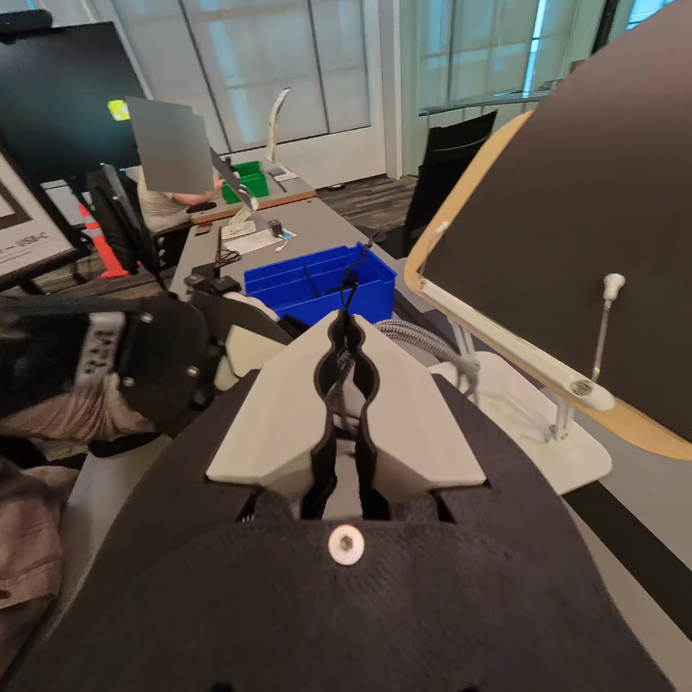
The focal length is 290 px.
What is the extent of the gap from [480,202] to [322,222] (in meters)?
1.152

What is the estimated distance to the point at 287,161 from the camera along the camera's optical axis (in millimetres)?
4484

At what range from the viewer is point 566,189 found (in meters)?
0.272

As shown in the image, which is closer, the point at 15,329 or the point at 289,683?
the point at 289,683

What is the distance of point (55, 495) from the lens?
1.268 feet

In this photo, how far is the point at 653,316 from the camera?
0.663ft

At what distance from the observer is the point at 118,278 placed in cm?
311.3

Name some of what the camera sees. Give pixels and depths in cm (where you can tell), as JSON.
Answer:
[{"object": "dark braided cable", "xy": [342, 365]}, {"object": "grey-white braided cable", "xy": [423, 333]}, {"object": "blue bin", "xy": [318, 284]}, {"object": "tan-rimmed dark panel", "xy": [561, 232], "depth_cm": 26.4}]

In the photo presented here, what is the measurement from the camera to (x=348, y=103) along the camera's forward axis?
441.1cm

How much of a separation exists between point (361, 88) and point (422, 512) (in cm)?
581.3

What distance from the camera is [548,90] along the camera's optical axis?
418.3 cm

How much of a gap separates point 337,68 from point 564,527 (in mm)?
5719

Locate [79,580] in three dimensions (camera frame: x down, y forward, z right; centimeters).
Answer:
(25.5, 31.6, -29.0)

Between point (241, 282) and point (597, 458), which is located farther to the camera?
point (241, 282)

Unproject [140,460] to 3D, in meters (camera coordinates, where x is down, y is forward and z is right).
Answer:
(0.168, 0.426, -0.301)

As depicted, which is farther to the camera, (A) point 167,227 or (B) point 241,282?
(A) point 167,227

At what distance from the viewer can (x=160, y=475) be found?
6.4 cm

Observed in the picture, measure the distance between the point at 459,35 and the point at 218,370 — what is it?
641.5 centimetres
